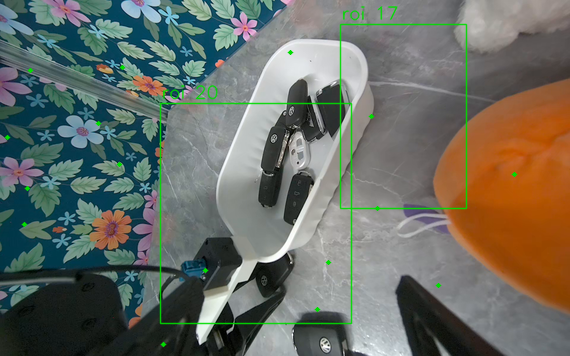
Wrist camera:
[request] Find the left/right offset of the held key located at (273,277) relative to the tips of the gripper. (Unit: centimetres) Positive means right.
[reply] -2.6
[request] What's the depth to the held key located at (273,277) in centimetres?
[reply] 26.6
